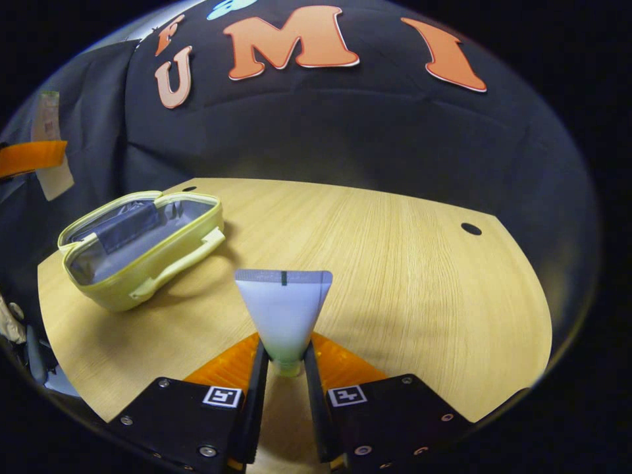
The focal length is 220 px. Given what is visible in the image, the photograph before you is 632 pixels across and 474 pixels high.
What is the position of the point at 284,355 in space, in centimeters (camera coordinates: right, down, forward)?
(-1.6, 8.0, 10.7)

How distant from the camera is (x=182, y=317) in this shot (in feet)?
0.66

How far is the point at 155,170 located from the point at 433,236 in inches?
45.62

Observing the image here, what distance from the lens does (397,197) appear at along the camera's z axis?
523 mm

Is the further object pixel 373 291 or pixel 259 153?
pixel 259 153

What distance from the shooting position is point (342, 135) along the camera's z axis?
1.572ft

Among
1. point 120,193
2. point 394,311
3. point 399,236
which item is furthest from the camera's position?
point 120,193

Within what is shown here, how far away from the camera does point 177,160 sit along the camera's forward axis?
698 millimetres

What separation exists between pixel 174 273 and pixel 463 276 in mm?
412

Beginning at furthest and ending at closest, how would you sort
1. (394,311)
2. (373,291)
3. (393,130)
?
(393,130) → (373,291) → (394,311)

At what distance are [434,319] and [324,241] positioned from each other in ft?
0.72

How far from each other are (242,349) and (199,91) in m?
0.78

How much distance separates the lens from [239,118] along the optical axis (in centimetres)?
51.0

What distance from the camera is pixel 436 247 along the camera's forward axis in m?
0.34

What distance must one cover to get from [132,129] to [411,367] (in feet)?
4.37

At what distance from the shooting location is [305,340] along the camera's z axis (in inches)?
4.09

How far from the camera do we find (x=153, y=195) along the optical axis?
1.373 feet

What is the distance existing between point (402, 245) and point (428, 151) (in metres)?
0.30

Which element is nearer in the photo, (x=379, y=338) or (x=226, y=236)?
(x=379, y=338)

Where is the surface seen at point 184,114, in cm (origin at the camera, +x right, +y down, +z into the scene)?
(-44.4, -51.0, 52.5)

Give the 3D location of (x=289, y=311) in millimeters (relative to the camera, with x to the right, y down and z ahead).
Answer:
(-11, 38, 89)

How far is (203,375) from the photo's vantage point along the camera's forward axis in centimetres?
6.9

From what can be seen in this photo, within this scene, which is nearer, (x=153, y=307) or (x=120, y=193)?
(x=153, y=307)
